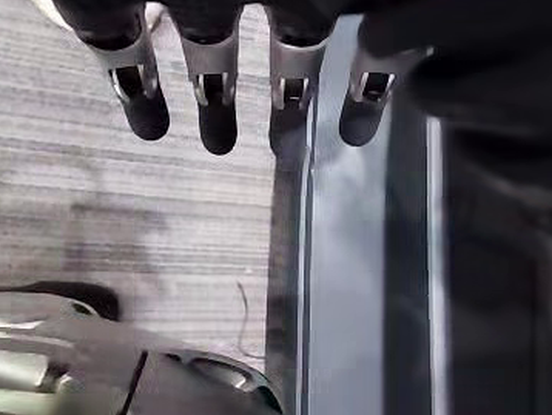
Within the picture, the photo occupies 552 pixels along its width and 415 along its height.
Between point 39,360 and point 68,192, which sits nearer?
point 39,360

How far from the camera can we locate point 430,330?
20.90 inches

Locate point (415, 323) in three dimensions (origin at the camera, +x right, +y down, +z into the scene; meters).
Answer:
(0.160, 0.133, 0.526)

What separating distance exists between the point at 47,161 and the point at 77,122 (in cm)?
5.7

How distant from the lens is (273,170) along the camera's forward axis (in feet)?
2.077

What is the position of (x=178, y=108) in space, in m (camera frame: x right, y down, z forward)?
(-0.121, -0.120, 0.598)

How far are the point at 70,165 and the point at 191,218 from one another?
0.494 feet

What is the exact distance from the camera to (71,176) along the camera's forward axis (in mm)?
544

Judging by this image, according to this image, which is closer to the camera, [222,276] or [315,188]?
[315,188]

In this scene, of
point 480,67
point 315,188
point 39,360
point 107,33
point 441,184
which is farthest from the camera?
point 441,184

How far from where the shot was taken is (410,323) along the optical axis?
52.4 cm

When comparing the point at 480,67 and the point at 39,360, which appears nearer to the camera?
the point at 480,67

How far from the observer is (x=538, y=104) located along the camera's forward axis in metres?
0.063

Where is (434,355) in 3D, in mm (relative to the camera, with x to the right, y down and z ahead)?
(183, 172, 528)

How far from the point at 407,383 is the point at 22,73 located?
21.86 inches

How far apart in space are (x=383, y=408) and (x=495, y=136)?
1.623ft

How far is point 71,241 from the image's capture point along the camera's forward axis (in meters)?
0.535

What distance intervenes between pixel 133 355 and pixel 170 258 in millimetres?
435

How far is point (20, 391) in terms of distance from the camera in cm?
12.2

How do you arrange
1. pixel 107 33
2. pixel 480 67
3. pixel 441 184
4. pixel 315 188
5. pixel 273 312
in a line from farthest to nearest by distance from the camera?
pixel 273 312, pixel 441 184, pixel 315 188, pixel 107 33, pixel 480 67

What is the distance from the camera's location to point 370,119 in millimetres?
153

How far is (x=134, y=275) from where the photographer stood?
1.819 ft

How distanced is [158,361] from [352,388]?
0.396 meters
